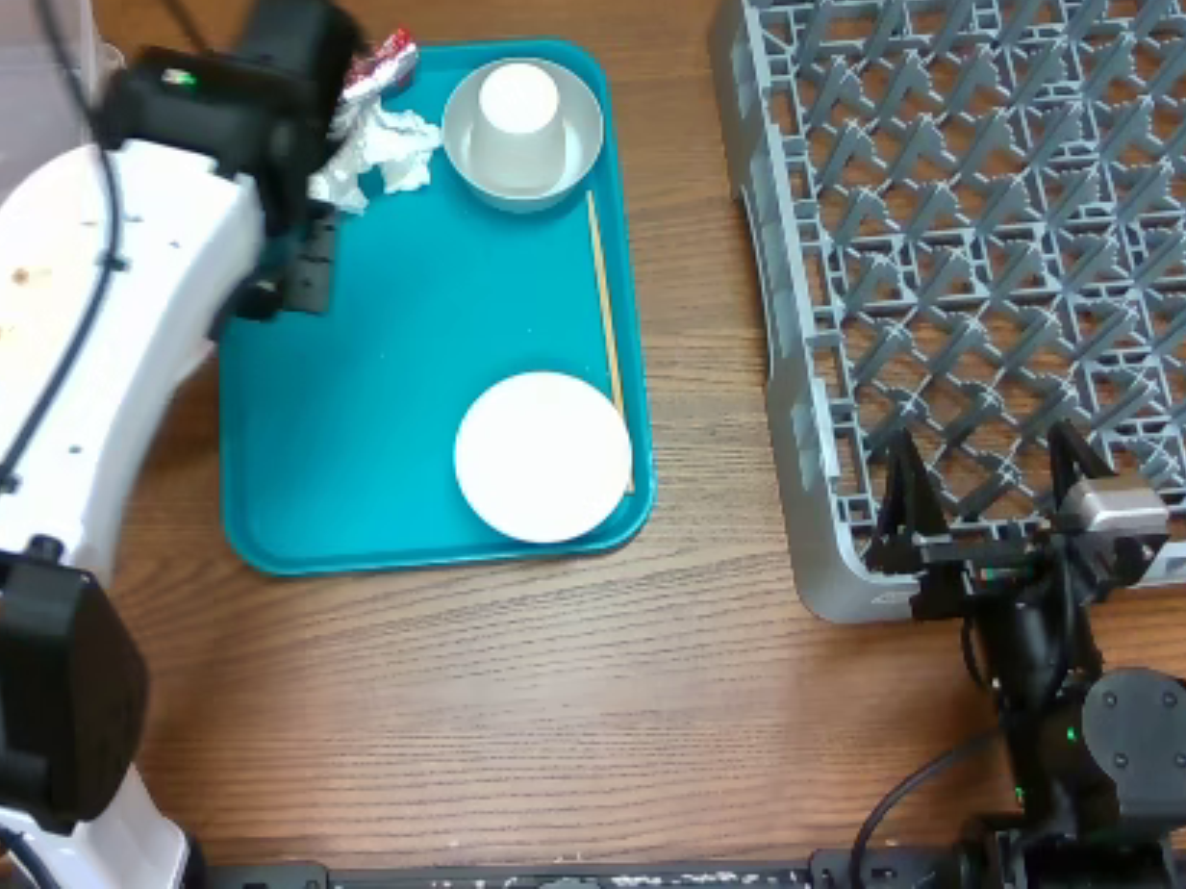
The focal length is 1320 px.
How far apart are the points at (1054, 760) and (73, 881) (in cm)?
45.9
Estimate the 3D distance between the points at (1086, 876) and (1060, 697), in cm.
8.7
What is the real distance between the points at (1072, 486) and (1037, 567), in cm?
9.1
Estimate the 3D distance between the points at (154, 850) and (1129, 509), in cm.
53.5
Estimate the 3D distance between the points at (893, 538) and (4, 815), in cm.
48.0
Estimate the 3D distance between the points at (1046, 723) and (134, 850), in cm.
44.0
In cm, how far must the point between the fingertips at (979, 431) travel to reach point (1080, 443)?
5.4
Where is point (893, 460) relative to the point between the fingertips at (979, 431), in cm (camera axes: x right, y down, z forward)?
-5.1, 1.6, -0.7
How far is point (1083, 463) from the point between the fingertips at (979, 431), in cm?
5.7
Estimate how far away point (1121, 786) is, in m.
0.580
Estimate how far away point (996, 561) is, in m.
0.684
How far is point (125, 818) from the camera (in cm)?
59.5
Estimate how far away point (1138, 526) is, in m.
0.702
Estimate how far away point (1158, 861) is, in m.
0.640
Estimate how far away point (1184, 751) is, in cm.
58.4
